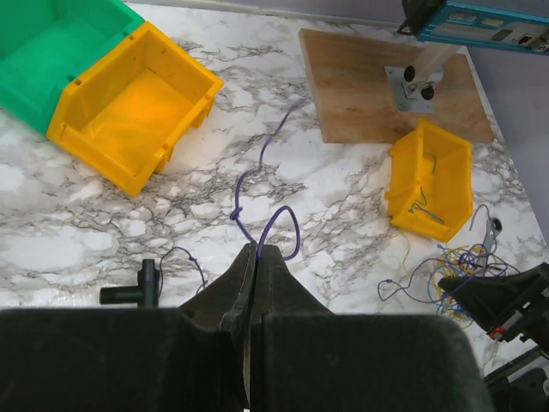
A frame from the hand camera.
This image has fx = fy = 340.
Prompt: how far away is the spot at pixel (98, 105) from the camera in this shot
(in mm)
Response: 421 millimeters

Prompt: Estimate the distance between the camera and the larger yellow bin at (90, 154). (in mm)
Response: 385 millimeters

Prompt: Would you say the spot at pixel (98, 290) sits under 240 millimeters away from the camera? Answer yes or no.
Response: no

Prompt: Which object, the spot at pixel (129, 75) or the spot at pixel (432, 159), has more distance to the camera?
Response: the spot at pixel (432, 159)

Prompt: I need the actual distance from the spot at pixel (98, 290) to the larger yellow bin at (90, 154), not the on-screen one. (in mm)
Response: 158 millimeters

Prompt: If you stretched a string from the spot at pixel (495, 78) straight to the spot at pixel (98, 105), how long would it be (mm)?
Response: 861 millimeters

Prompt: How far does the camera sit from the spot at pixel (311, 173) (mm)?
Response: 543 millimeters

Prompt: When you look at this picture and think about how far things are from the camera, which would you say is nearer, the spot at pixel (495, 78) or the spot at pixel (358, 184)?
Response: the spot at pixel (358, 184)

